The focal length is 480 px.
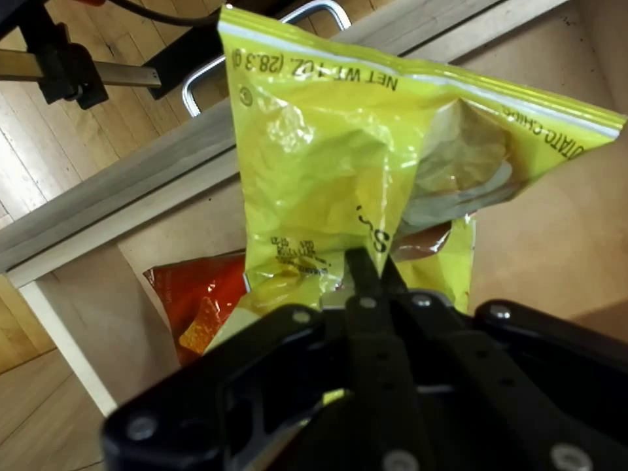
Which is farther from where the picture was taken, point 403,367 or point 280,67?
point 280,67

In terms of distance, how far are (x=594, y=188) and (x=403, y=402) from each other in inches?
10.74

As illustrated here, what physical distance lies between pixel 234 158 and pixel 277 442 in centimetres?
15.6

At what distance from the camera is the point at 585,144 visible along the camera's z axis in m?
0.143

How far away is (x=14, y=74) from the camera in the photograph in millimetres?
275

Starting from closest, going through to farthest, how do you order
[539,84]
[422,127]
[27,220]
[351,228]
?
[422,127] < [351,228] < [27,220] < [539,84]

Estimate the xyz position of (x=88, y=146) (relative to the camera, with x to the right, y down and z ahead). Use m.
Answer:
(-0.583, -0.230, 1.204)

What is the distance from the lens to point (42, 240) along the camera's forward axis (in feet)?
0.822

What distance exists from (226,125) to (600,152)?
0.222 meters

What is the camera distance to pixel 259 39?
0.140 m

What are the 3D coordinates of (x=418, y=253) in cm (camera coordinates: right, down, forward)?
(3.8, 0.7, 18.2)

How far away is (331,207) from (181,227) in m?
0.220

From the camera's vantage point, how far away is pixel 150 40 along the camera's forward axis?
109.4cm

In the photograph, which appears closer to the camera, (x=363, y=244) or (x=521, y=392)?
(x=521, y=392)

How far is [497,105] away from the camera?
142 millimetres

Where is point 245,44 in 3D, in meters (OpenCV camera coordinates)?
(-0.020, -0.056, 0.140)

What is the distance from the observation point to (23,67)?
284 millimetres

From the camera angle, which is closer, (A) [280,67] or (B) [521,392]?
(B) [521,392]

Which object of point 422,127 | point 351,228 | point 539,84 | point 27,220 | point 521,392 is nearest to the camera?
point 521,392

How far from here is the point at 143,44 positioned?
109.8cm

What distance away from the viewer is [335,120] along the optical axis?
5.53 inches

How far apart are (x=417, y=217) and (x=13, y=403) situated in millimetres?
1080

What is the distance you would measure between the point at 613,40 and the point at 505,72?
0.176ft
